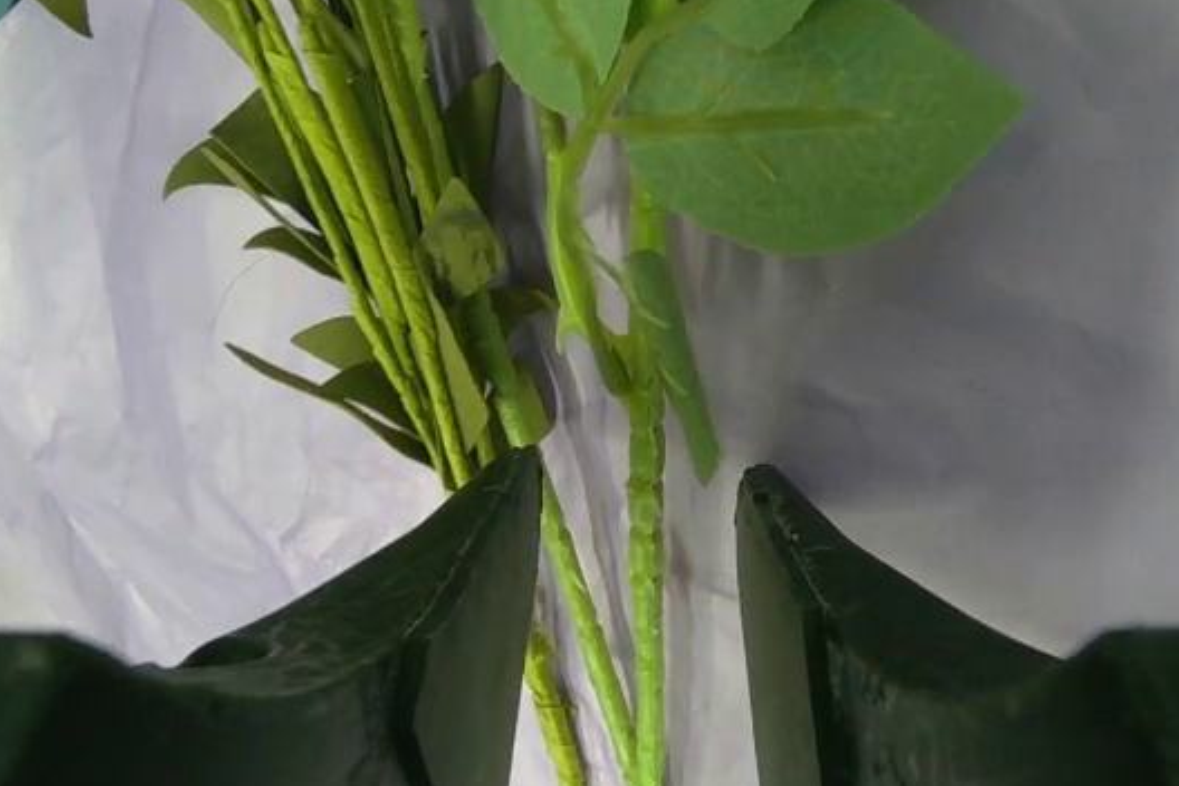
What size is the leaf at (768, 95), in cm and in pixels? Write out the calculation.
Real span ≈ 3.4 cm
Edges: (682, 33), (927, 208)
Apparent span = sqrt((927 - 682)^2 + (208 - 33)^2) = 301 px
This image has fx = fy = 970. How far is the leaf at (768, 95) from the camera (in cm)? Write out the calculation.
Distance from the camera = focal length * real span / apparent span = 970 * 3.4 / 301 = 11.0 cm
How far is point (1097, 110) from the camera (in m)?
0.108
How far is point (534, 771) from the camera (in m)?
0.219
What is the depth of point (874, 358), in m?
0.135
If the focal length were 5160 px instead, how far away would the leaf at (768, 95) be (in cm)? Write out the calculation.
Distance from the camera = focal length * real span / apparent span = 5160 * 3.4 / 301 = 58.3 cm
